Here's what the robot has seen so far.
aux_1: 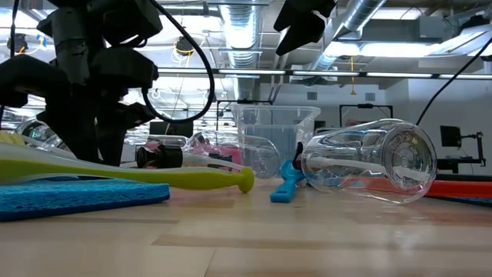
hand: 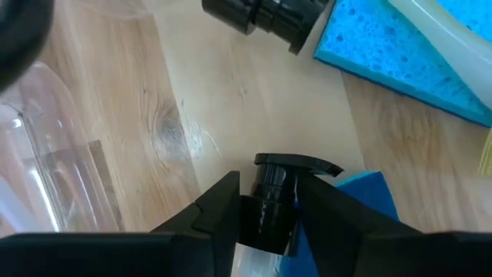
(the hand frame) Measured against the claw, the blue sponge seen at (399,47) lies right.
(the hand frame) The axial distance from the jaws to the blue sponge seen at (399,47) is 0.03 m.
